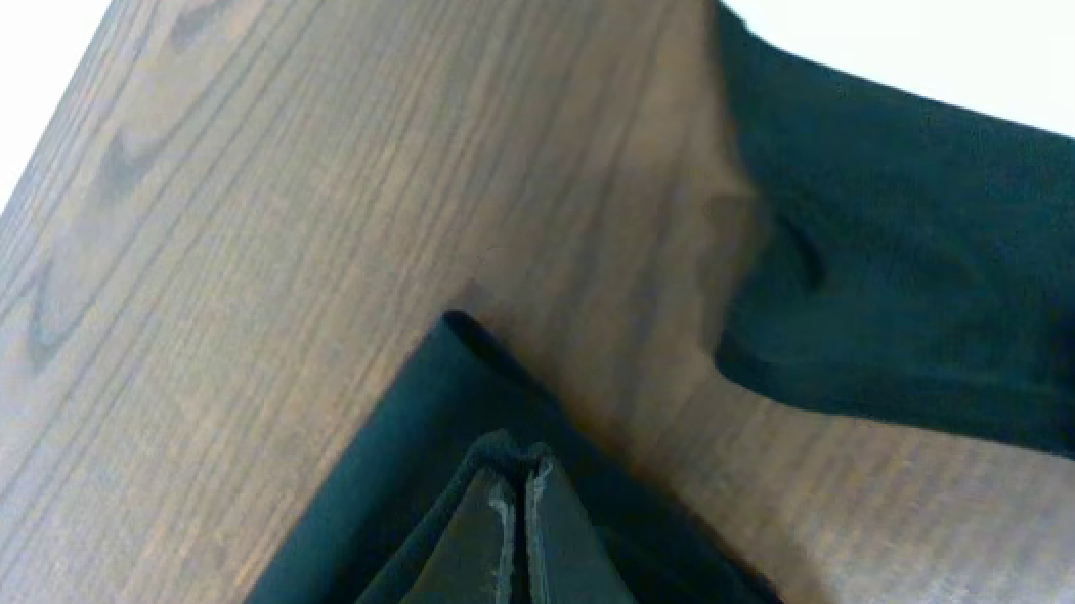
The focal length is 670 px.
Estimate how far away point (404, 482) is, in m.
0.20
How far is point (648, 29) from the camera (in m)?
0.19
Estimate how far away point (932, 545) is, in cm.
14.0
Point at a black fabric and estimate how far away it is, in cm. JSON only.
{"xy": [957, 304], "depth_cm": 13.4}
